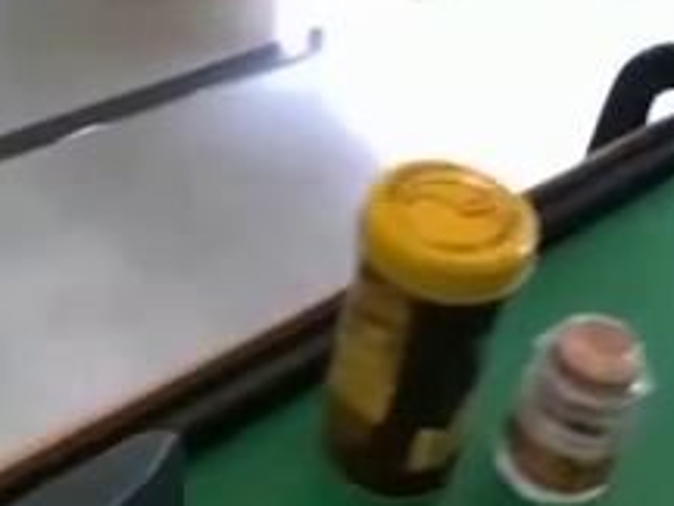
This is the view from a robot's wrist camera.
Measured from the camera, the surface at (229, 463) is 33.7 cm away.
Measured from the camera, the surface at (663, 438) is 37.1 cm away.
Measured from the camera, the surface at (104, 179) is 175.1 cm away.
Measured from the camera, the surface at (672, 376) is 39.7 cm away.
